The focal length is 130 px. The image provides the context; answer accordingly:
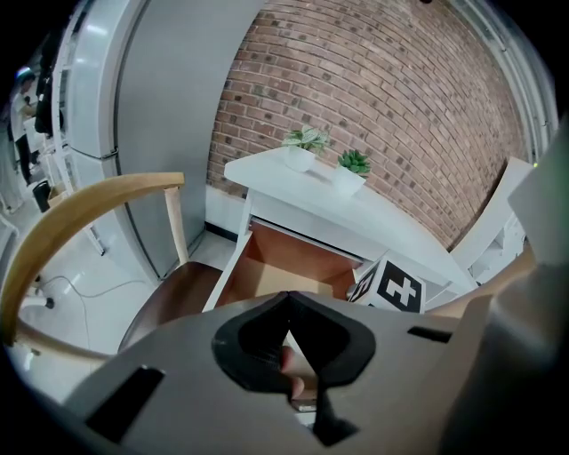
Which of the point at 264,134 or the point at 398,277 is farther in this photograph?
the point at 264,134

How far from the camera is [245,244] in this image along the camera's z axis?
0.267m

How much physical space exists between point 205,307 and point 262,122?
776mm

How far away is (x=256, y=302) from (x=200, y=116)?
722mm

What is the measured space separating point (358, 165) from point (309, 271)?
0.929 feet

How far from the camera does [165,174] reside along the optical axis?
18.7cm

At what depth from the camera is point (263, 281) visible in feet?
1.054

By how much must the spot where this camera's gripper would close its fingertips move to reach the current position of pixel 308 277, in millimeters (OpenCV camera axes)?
(58, 98, 266)

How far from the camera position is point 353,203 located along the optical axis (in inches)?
9.13

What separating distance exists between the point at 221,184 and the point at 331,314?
0.924 meters

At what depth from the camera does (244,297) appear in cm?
27.3

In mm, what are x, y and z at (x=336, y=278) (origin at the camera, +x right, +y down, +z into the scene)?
(148, 153, 362)

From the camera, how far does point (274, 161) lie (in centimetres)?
25.5

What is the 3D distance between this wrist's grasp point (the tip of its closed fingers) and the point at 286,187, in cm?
11.8

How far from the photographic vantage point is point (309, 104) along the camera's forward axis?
510mm

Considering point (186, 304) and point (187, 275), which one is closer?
point (186, 304)

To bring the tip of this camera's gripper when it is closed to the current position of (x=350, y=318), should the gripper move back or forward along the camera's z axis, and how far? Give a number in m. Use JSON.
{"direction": "back", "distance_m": 0.053}

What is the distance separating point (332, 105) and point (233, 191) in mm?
750

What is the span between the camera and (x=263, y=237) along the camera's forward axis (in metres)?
0.304

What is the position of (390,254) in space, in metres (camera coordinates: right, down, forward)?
(0.243, 0.066, 0.261)

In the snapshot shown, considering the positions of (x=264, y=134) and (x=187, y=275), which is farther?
(x=264, y=134)

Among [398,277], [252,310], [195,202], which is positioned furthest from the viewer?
[195,202]

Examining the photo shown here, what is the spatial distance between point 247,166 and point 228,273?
171 mm

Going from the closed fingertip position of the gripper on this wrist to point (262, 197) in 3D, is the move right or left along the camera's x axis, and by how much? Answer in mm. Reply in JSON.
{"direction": "left", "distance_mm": 47}

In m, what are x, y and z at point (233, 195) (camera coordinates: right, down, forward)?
(-0.346, -0.207, 0.845)

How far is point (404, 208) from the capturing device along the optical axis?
72.7 centimetres

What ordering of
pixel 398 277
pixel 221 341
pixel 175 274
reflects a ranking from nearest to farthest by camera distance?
pixel 221 341 < pixel 398 277 < pixel 175 274
